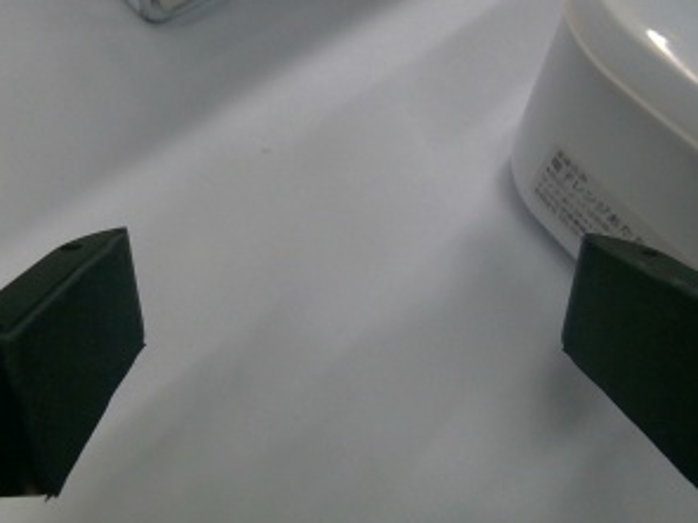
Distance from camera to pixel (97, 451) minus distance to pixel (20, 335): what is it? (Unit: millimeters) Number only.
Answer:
51
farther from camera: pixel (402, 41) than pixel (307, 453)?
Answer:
Yes
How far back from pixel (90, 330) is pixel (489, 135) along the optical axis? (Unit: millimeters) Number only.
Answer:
71
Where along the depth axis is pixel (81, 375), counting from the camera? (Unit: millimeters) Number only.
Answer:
76
